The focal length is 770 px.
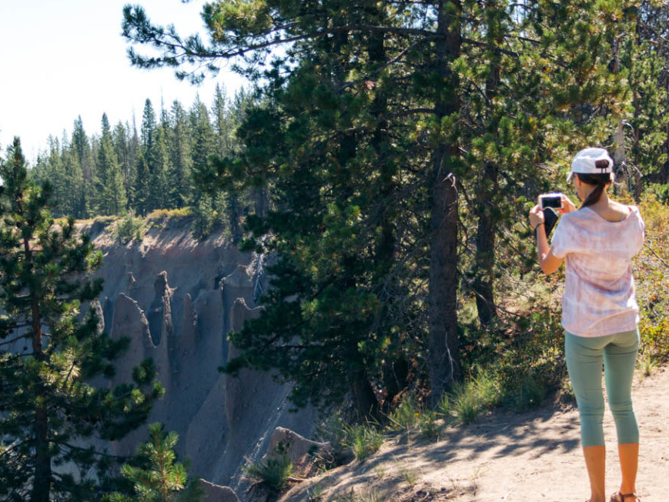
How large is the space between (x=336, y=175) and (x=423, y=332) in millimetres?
2458

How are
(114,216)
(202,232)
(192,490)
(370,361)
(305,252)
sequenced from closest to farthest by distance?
(192,490) → (305,252) → (370,361) → (202,232) → (114,216)

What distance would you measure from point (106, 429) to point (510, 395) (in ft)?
20.7

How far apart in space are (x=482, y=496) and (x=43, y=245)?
25.4 feet

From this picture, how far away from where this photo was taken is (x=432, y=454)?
660 cm

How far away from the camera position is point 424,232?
996cm

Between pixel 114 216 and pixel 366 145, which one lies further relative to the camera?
pixel 114 216

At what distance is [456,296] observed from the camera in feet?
32.4

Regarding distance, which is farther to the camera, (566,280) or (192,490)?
(192,490)

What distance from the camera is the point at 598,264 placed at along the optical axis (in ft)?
14.4

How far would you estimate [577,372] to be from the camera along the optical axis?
450cm

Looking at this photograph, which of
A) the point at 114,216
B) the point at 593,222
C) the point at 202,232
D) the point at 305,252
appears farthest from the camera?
the point at 114,216

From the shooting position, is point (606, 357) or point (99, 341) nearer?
point (606, 357)

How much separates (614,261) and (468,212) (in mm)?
5925

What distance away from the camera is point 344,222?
28.8 feet

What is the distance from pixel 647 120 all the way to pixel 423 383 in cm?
1081

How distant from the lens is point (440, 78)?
8.86 meters

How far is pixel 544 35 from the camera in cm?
813

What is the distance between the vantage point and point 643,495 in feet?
16.1

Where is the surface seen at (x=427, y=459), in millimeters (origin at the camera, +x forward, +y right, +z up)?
(6510, 777, -1749)

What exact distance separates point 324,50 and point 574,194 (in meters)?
3.81

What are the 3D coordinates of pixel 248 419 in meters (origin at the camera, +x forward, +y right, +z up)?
(19.00, -2.15, -4.19)

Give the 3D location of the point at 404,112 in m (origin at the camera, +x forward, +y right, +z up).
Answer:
(9.18, 0.81, 1.61)
